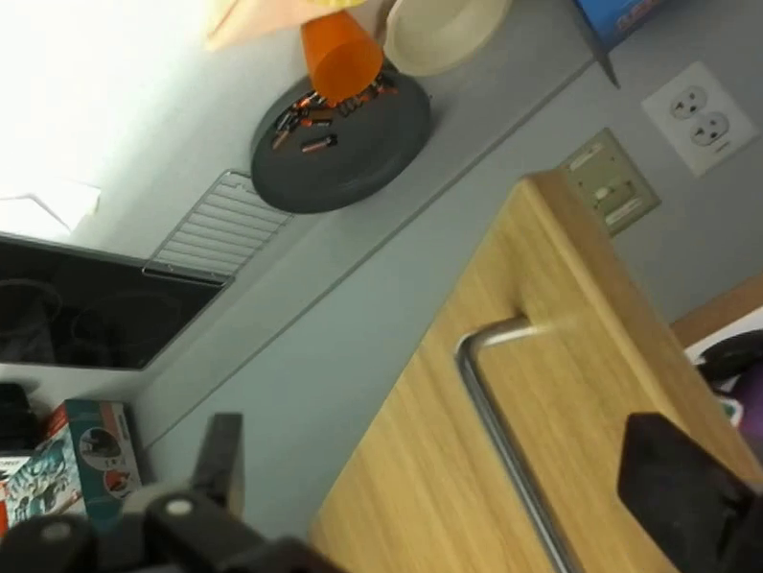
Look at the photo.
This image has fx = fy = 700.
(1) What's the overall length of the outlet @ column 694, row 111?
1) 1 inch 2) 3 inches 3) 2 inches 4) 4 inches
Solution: 4
